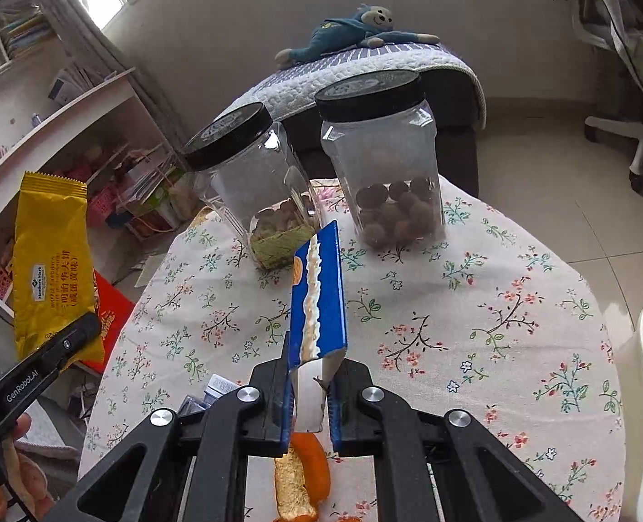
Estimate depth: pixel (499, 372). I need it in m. Close to 0.164 m.
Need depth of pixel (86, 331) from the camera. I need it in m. Looks like 0.134 m.
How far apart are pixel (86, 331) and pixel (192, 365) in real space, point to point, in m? Best guess: 0.150 m.
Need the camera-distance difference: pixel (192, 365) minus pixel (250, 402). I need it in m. I'd say 0.196 m.
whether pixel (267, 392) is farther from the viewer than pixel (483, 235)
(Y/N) N.
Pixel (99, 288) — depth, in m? It's roughly 0.619 m from the lens.
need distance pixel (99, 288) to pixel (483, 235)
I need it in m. approx 0.887 m
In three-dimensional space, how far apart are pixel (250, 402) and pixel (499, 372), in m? 0.183 m
